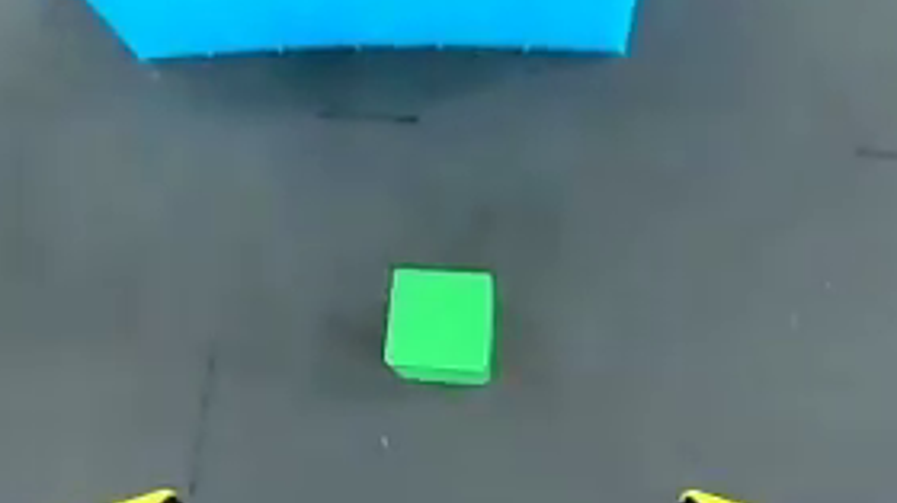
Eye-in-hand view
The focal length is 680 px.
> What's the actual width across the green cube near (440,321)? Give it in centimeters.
In reality, the green cube near (440,321) is 2.9 centimeters wide.
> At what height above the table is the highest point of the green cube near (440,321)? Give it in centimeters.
The top of the green cube near (440,321) is 2.8 centimeters above the table.
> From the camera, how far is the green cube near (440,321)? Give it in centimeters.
The green cube near (440,321) lies at roughly 19.3 centimeters from the camera.
